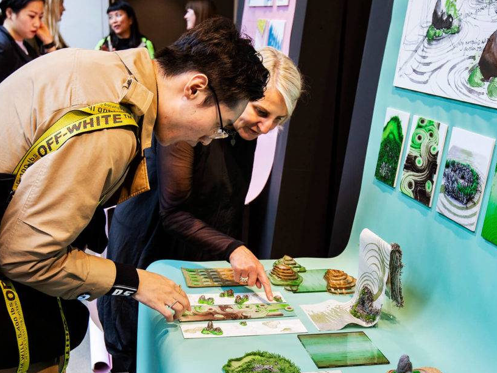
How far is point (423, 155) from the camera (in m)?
1.712
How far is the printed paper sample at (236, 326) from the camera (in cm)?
160.0
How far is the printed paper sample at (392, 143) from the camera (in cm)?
186.9
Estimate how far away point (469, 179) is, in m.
1.528
